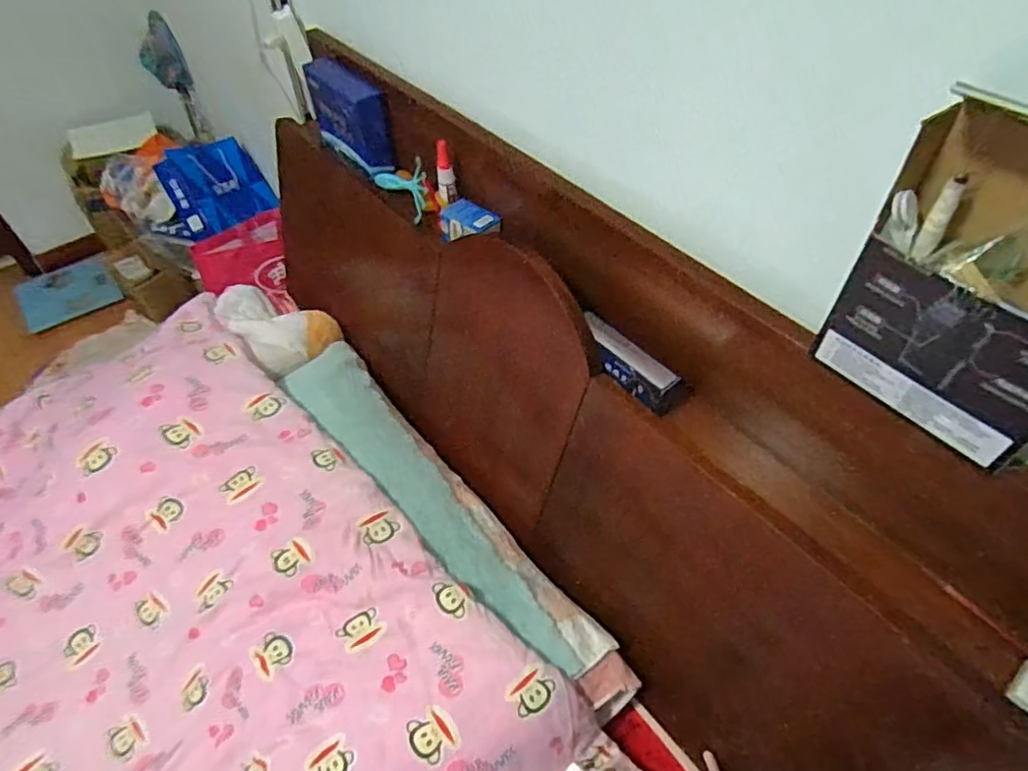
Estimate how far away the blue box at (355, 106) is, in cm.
102.2
